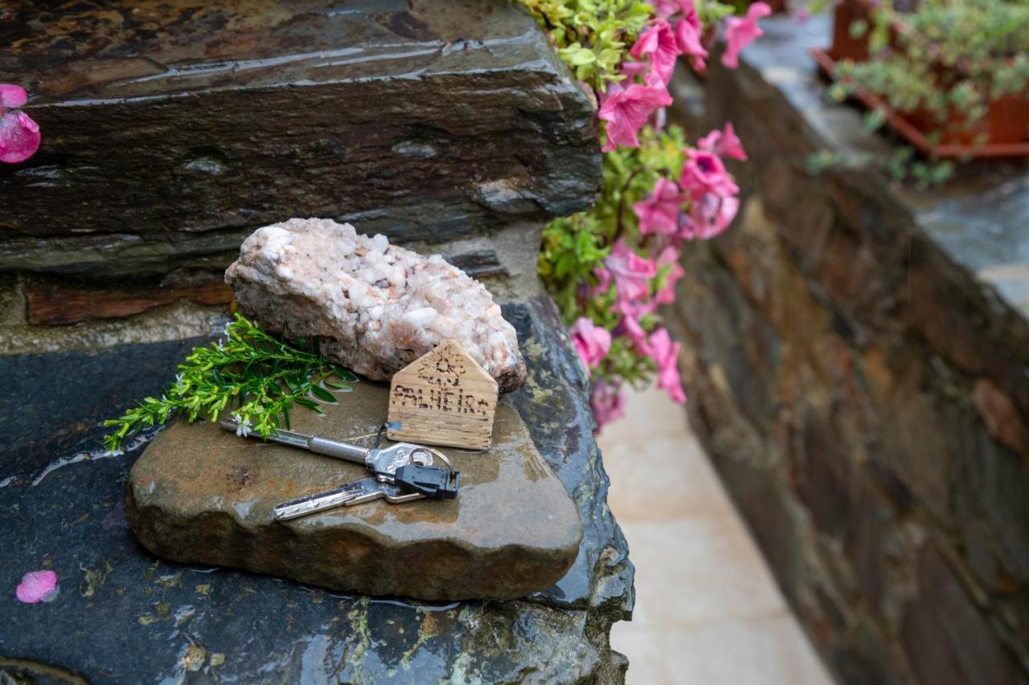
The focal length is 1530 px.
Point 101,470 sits 27.2 inches from the camera.
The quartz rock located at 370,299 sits 26.6 inches from the camera.
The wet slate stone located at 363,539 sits 24.2 inches from the camera.
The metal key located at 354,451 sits 25.2 inches from the camera.
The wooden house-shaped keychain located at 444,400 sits 25.5 inches from the camera.
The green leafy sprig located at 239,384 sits 26.4 inches from the camera.
